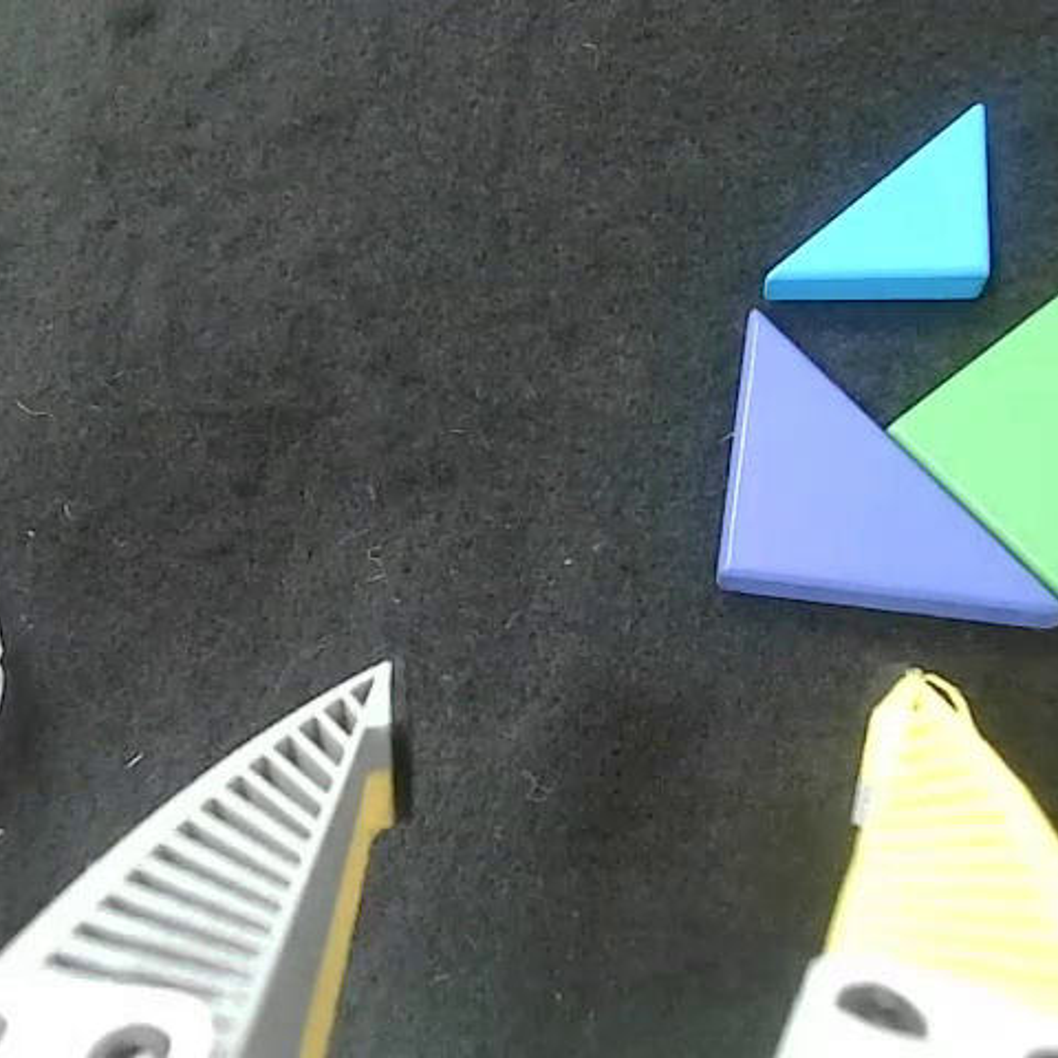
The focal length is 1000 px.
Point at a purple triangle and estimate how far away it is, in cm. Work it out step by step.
Location: (836, 519)
Opposite edges: (781, 596), (911, 461)
Span in pixels = sqrt((911 - 781)^2 + (596 - 461)^2) = 187 px
Physical span ≈ 2.7 cm
Depth = focal length * physical span / span in pixels = 1000 * 2.7 / 187 = 14.4 cm
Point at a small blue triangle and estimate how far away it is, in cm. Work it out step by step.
Location: (913, 241)
Opposite edges: (868, 193), (954, 299)
Span in pixels = sqrt((954 - 868)^2 + (299 - 193)^2) = 136 px
Physical span ≈ 2.2 cm
Depth = focal length * physical span / span in pixels = 1000 * 2.2 / 136 = 16.2 cm
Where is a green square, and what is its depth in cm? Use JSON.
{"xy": [1052, 435], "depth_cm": 14.4}
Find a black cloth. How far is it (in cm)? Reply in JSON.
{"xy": [292, 336], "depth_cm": 19.1}
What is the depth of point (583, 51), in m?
0.20
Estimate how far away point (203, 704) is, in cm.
16.9
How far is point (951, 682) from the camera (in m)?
0.14
